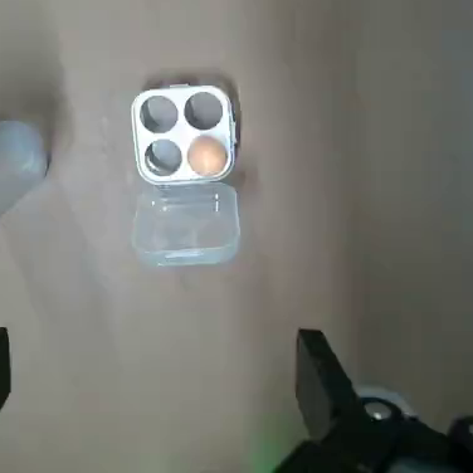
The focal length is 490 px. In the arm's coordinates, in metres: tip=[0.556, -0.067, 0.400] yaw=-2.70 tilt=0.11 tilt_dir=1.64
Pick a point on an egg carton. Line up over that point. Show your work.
Egg carton: at (172, 115)
Spot straight below the gripper: (194, 145)
Error right in the image ≈ -0.023 m
Error up in the image ≈ 0.030 m
Image right, in the arm's axes = (cos(yaw), sin(yaw)) = (cos(-2.70), sin(-2.70)) = (-0.904, -0.427)
Image up, in the arm's axes = (-sin(yaw), cos(yaw)) = (0.427, -0.904)
Move = error right × image right + error up × image up = -0.023 × (-0.904, -0.427) + 0.030 × (0.427, -0.904) = (0.034, -0.017) m
New position = tip + move = (0.556, -0.067) + (0.034, -0.017) = (0.590, -0.084) m
Length of the move = √(0.034² + (-0.017)²) = 0.038 m
Lined up already (within 0.02 m)? 0.038 ≥ 0.02, so no
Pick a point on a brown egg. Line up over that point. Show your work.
Brown egg: at (206, 151)
Spot straight below the gripper: (194, 145)
Error right in the image ≈ 0.013 m
Error up in the image ≈ -0.005 m
Image right, in the arm's axes = (cos(yaw), sin(yaw)) = (cos(-2.70), sin(-2.70)) = (-0.904, -0.427)
Image up, in the arm's axes = (-sin(yaw), cos(yaw)) = (0.427, -0.904)
Move = error right × image right + error up × image up = 0.013 × (-0.904, -0.427) + (-0.005) × (0.427, -0.904) = (-0.014, -0.001) m
New position = tip + move = (0.556, -0.067) + (-0.014, -0.001) = (0.542, -0.068) m
Length of the move = √((-0.014)² + (-0.001)²) = 0.014 m
Lined up already (within 0.02 m)? 0.014 < 0.02, so yes
